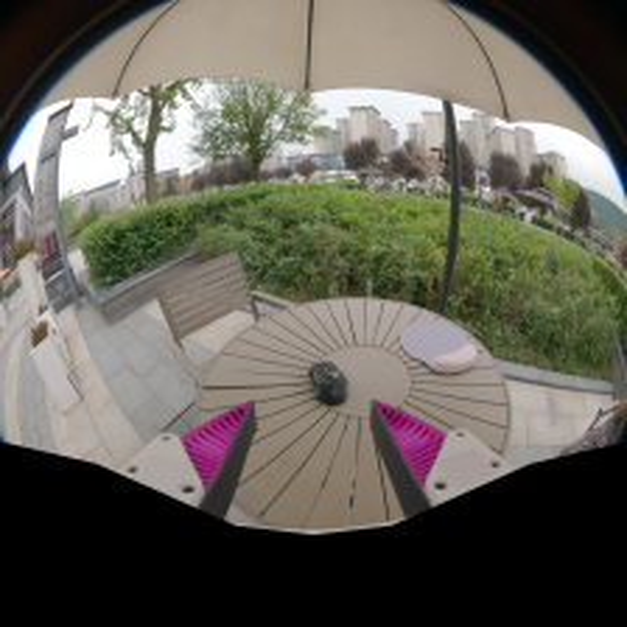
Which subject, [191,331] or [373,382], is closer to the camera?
[373,382]

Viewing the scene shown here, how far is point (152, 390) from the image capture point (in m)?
1.48

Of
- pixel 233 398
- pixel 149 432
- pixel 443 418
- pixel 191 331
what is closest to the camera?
pixel 443 418

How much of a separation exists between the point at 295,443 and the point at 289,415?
0.07 m

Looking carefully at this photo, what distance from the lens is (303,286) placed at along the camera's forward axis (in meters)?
2.42

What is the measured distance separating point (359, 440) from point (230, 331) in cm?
189.6

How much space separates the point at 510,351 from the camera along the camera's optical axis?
1516mm

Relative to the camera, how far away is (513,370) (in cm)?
139.0

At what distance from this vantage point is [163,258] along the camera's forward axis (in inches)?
118.24

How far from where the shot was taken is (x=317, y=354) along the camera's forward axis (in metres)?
0.67

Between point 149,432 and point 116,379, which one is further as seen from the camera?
point 116,379

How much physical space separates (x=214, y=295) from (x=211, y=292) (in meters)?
0.02

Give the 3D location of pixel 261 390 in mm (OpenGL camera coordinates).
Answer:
(-125, -186, -558)

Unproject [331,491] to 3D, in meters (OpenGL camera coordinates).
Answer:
(0.031, -0.314, -0.344)

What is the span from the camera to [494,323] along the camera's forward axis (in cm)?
164.3

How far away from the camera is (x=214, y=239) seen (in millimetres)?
2682

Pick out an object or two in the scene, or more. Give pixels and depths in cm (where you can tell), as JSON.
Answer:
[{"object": "slatted wooden chair", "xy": [202, 292], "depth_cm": 111.4}, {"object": "broad green hedge", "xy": [337, 236]}, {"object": "mouse", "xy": [328, 382], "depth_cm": 52.9}, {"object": "large pale umbrella canopy", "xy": [309, 40]}]

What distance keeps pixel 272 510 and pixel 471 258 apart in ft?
6.68
